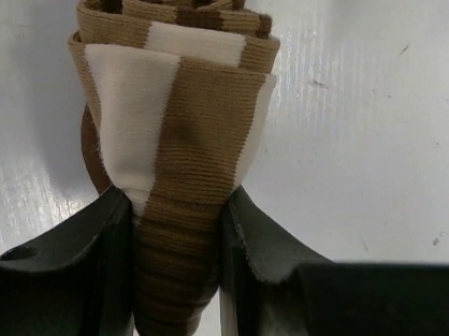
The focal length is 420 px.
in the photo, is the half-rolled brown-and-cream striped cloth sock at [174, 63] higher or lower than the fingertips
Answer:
The half-rolled brown-and-cream striped cloth sock at [174, 63] is higher in the photo.
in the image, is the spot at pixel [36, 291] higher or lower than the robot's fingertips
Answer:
In the image, the spot at pixel [36, 291] appears lower than the robot's fingertips.
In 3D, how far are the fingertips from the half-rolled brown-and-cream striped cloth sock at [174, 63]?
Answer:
The half-rolled brown-and-cream striped cloth sock at [174, 63] is 6.6 centimeters away.
